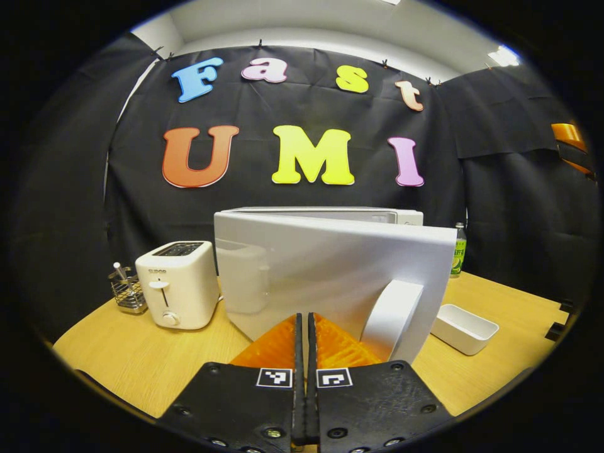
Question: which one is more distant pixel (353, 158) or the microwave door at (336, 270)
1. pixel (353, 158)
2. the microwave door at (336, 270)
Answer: 1. pixel (353, 158)

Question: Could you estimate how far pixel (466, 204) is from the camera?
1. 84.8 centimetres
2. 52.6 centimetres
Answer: 1. 84.8 centimetres

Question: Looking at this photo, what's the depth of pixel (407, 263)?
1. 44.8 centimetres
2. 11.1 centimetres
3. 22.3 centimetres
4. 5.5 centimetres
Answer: 2. 11.1 centimetres

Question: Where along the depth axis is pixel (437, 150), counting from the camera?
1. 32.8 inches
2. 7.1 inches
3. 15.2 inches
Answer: 1. 32.8 inches

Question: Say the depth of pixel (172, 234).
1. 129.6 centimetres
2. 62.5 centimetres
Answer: 2. 62.5 centimetres

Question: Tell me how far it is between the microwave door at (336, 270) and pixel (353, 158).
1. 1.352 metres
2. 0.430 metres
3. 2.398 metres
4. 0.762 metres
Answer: 4. 0.762 metres

